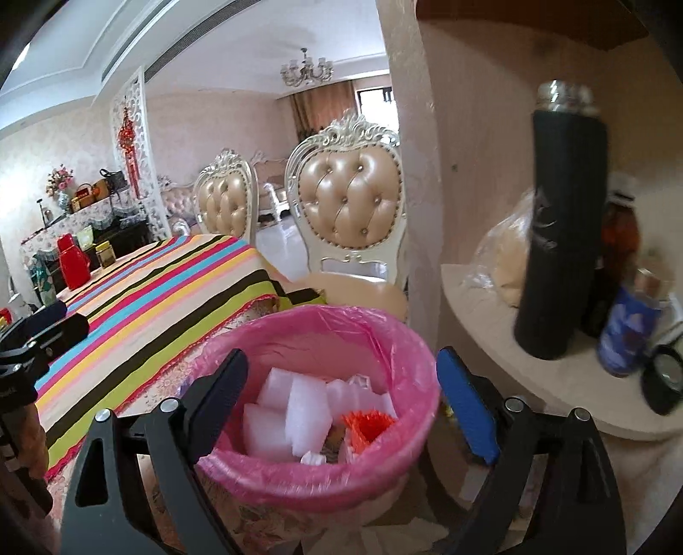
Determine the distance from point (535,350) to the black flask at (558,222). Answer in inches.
4.4 inches

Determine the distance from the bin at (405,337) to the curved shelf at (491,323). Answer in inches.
3.5 inches

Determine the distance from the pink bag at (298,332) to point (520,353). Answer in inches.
9.6 inches

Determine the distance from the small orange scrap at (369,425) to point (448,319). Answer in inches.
10.0 inches

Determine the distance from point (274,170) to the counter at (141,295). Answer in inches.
193.9 inches

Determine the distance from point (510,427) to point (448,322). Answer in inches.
14.3 inches

